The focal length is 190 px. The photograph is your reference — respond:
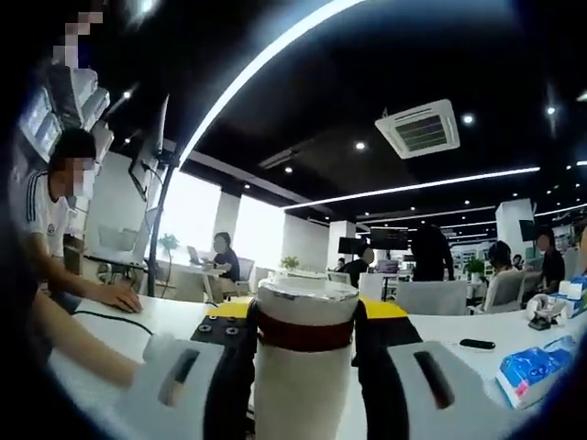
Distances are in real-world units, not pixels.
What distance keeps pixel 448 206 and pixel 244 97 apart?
18.869ft

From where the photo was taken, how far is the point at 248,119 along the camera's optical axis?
2683mm

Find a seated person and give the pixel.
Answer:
(55, 229)

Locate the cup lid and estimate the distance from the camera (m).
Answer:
[306, 301], 0.087 m

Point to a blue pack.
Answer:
(532, 369)

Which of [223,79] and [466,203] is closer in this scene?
[223,79]

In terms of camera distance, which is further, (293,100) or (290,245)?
(290,245)

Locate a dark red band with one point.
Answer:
[304, 335]

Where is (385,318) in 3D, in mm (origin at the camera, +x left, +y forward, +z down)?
(-41, 80, 52)

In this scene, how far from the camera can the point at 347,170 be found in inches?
150.70

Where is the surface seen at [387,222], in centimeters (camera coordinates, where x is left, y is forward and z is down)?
(-275.9, 597.4, 27.9)

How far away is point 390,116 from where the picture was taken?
1899mm

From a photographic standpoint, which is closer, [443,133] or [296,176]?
[443,133]

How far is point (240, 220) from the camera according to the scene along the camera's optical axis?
4837 mm

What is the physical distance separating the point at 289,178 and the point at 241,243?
2.022 meters

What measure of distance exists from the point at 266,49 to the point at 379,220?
5798 millimetres

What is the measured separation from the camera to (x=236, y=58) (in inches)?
61.65

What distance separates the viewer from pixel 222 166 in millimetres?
3996

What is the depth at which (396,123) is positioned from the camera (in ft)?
6.439

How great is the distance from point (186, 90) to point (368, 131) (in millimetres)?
2753

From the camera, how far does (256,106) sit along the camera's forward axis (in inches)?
95.31
